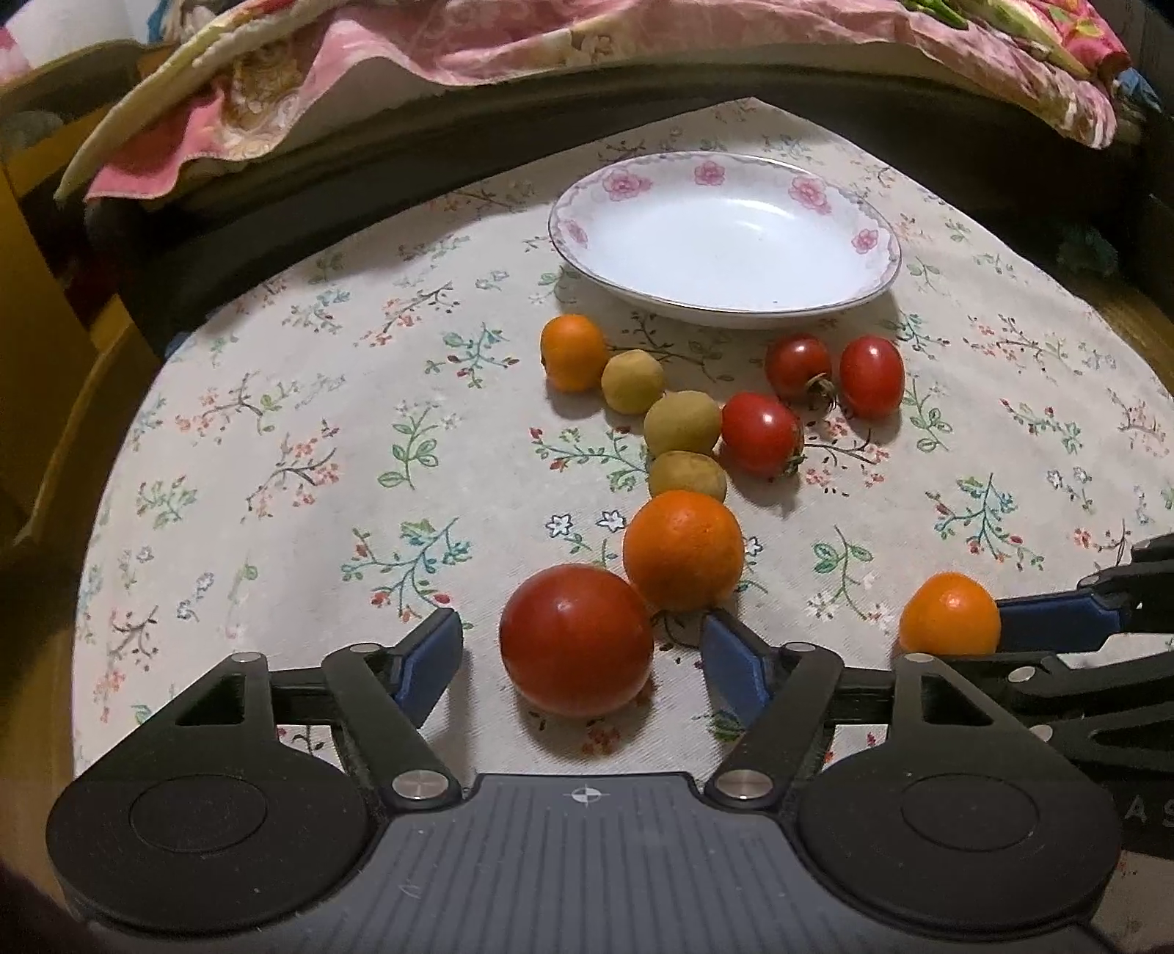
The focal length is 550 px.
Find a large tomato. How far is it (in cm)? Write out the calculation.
Location: (577, 630)
Edge pixels: (500, 641), (653, 641)
Apparent size = 653 − 500 = 153 px
Real size ≈ 4.0 cm
Distance from the camera = focal length × real size ÷ apparent size = 550 × 4.0 ÷ 153 = 14.4 cm
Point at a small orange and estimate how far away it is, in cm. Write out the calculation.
Location: (682, 541)
Edge pixels: (683, 490), (683, 611)
Apparent size = 611 − 490 = 121 px
Real size ≈ 3.5 cm
Distance from the camera = focal length × real size ÷ apparent size = 550 × 3.5 ÷ 121 = 15.9 cm
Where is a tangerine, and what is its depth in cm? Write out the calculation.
Location: (572, 346)
Edge pixels: (567, 314), (581, 390)
Apparent size = √((581 − 567)² + (390 − 314)²) = 77 px
Real size ≈ 3.2 cm
Distance from the camera = focal length × real size ÷ apparent size = 550 × 3.2 ÷ 77 = 22.9 cm
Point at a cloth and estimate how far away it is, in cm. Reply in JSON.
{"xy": [356, 452], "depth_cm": 21.0}
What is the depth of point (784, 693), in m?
0.083
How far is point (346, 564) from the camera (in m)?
0.182
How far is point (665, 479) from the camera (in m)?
0.175
